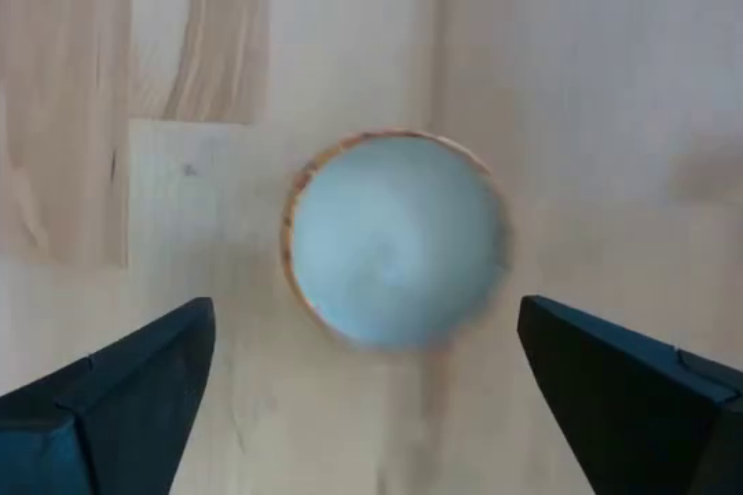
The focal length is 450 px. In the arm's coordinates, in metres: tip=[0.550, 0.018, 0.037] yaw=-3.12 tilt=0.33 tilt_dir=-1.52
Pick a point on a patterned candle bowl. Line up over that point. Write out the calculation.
Patterned candle bowl: pixel (398, 233)
Where the gripper would land: (370, 304)
Gap right in the picture ~ 0.007 m
Gap up in the picture ~ 0.023 m
Picture right, in the arm's axes = (cos(yaw), sin(yaw)) = (cos(-3.12), sin(-3.12)) = (-1.000, -0.022)
Picture up, in the arm's axes = (-sin(yaw), cos(yaw)) = (0.022, -1.000)
Move = gap right * picture right + gap up * picture up = 0.007 * (-1.000, -0.022) + 0.023 * (0.022, -1.000) = (-0.006, -0.023) m
Goal = tip + move = (0.550, 0.018) + (-0.006, -0.023) = (0.544, -0.005) m
Length of the move = sqrt((-0.006)**2 + (-0.023)**2) = 0.024 m
Lined up before the move (within 0.02 m)? 0.024 >= 0.02, so no
